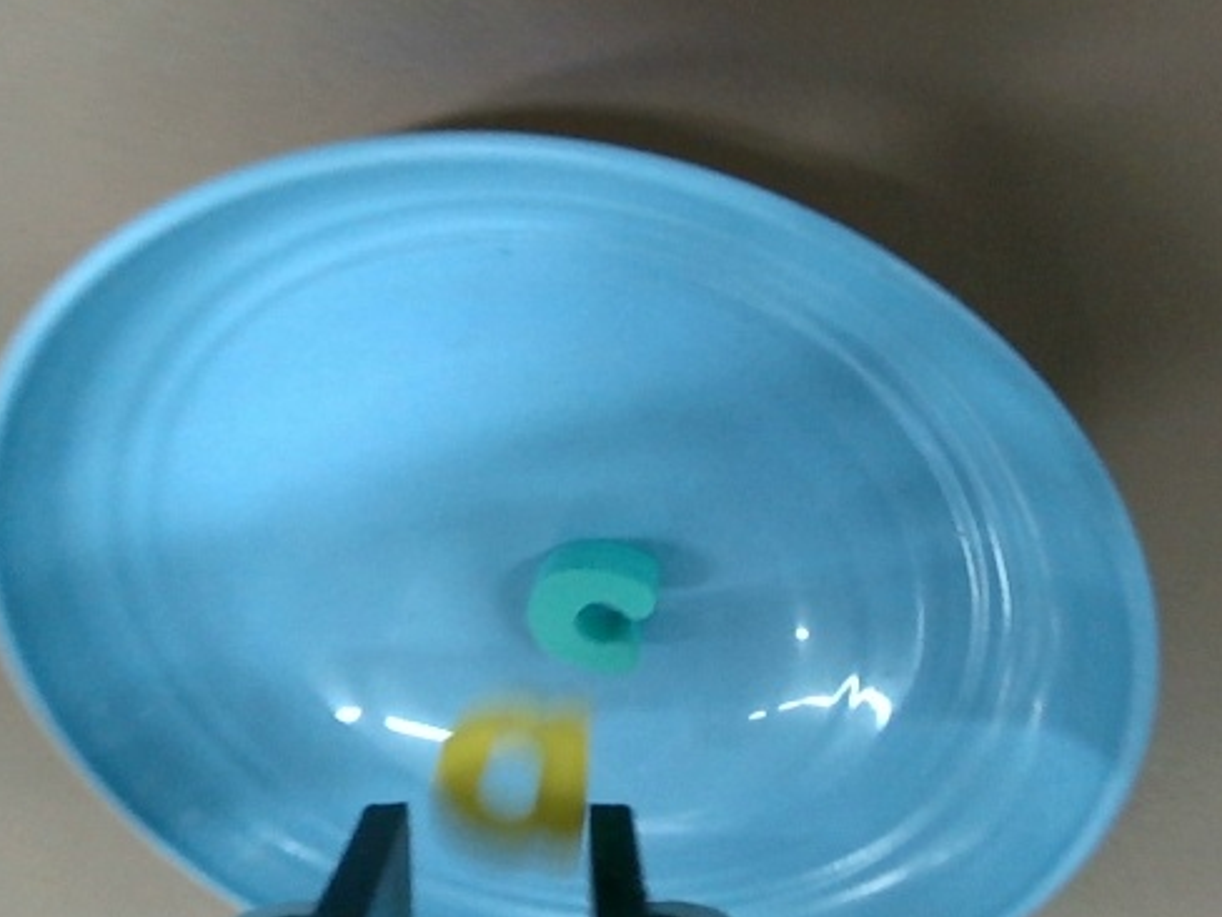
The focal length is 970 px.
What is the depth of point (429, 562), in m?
0.173
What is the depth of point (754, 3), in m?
0.122
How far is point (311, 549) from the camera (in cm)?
17.6
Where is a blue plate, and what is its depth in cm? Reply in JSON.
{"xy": [294, 432], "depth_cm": 16.2}
